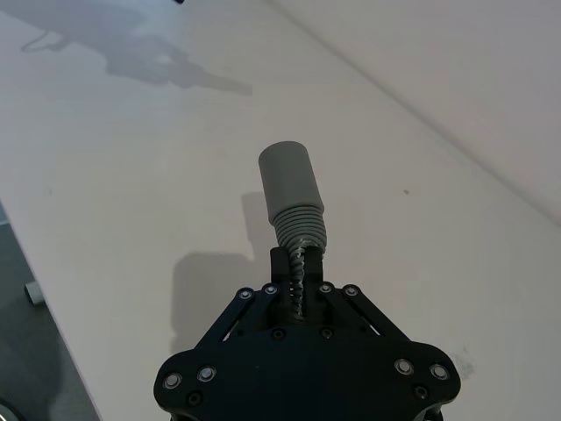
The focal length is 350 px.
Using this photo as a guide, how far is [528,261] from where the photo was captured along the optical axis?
353 mm

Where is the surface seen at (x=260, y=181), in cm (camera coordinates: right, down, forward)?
(-2.1, -2.8, 33.5)

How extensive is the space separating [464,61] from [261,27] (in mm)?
319

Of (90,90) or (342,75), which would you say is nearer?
(90,90)

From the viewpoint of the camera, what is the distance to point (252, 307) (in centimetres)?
14.4

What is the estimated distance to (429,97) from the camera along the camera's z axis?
21.85 inches

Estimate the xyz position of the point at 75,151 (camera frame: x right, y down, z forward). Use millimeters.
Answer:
(-185, -53, 306)

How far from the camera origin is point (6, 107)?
12.56 inches

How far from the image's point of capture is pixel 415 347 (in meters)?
0.111

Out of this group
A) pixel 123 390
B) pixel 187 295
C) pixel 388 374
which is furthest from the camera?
pixel 187 295

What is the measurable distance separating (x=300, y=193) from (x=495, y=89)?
44.7 centimetres

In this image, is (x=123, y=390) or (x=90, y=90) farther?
(x=90, y=90)

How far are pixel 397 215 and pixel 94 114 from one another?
0.321m

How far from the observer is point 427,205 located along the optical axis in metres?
0.369

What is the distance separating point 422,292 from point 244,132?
0.787 ft

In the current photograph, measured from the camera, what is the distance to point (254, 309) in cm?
14.3

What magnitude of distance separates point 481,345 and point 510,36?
15.60 inches

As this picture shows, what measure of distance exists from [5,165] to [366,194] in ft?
1.065

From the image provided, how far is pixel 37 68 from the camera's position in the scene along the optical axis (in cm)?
36.2

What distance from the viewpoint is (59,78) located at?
362 mm

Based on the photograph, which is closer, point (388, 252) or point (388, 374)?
point (388, 374)

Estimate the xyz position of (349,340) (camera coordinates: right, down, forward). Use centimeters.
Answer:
(2.2, 4.3, 11.3)

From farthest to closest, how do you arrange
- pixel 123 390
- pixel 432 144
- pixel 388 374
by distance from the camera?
1. pixel 432 144
2. pixel 123 390
3. pixel 388 374
